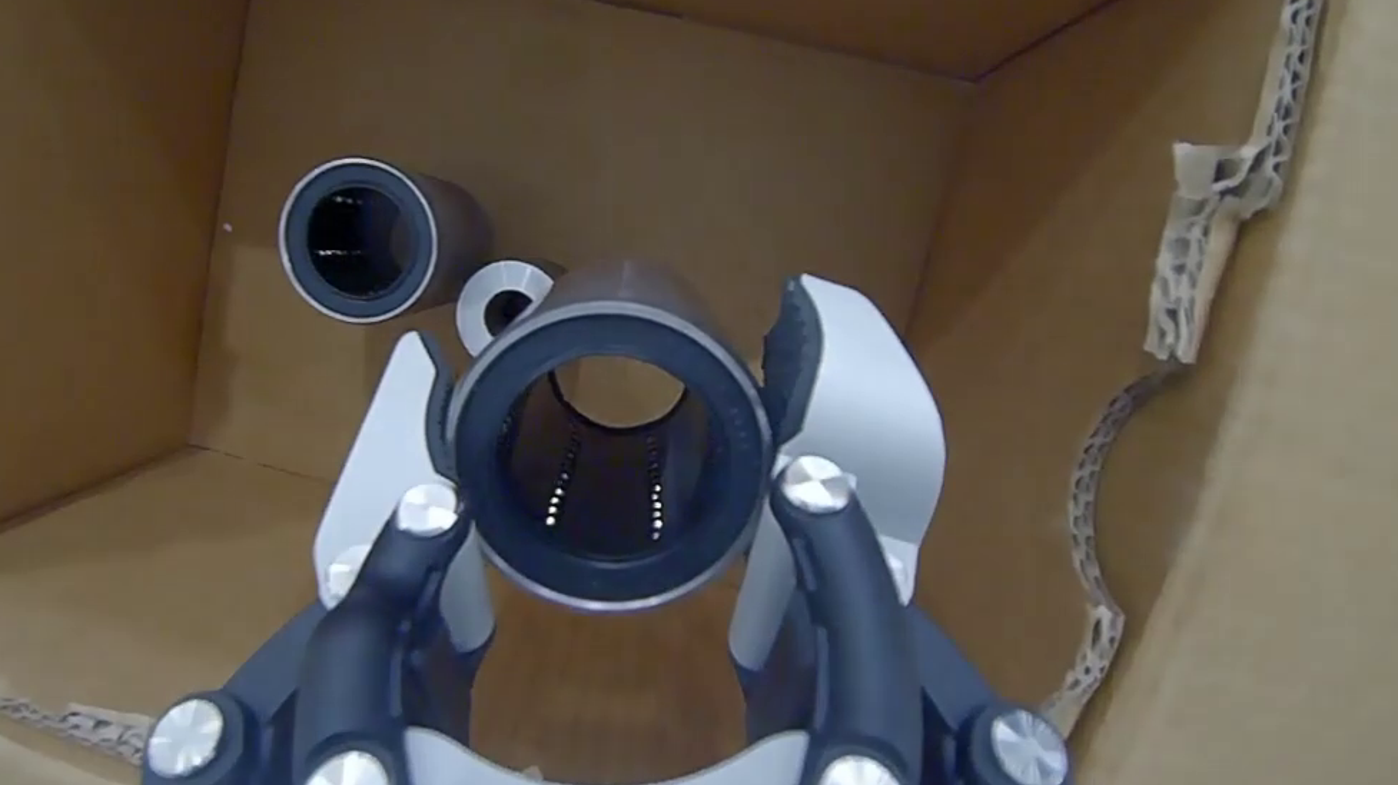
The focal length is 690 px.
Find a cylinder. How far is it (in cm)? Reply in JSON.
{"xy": [375, 240], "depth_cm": 23.7}
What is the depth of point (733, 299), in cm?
27.0
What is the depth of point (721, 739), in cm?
19.7
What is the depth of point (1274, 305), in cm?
11.3
